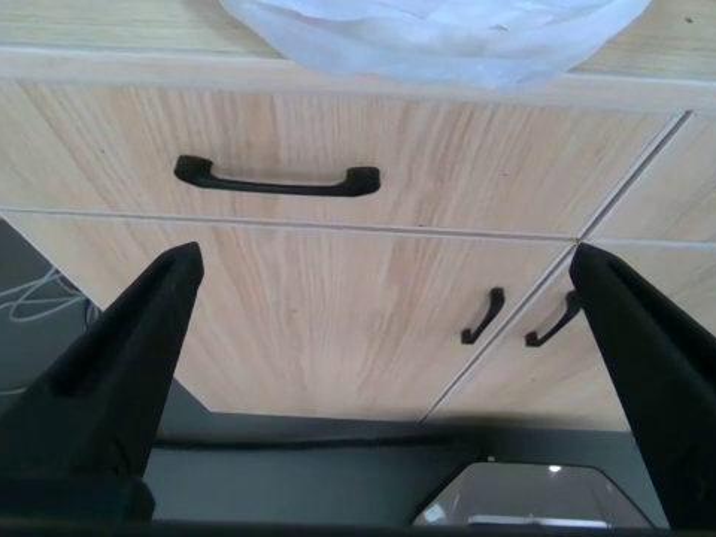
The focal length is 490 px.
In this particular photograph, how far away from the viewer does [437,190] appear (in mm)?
324

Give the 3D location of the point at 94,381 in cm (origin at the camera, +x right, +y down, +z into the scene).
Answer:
(-4.7, 2.0, 8.8)

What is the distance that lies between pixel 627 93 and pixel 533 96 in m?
0.046

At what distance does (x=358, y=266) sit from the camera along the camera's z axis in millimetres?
418

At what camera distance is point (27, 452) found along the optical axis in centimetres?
7.0

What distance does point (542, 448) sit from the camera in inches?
38.78

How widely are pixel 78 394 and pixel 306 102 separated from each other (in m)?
0.212

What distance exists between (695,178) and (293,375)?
1.781 feet

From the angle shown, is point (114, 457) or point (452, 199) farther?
point (452, 199)

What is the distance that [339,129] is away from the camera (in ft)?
0.921

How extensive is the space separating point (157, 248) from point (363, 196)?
18.3 cm

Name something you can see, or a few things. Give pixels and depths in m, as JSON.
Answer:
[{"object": "drawers", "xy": [324, 284], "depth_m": 0.449}]

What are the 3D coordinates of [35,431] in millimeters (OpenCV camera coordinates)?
(-48, 25, 73)

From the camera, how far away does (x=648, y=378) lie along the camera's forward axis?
0.326 ft

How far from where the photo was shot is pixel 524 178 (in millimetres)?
312

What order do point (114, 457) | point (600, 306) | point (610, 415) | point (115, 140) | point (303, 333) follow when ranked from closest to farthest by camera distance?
point (114, 457)
point (600, 306)
point (115, 140)
point (303, 333)
point (610, 415)

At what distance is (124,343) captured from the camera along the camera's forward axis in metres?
0.094

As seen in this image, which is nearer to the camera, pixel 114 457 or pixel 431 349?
pixel 114 457
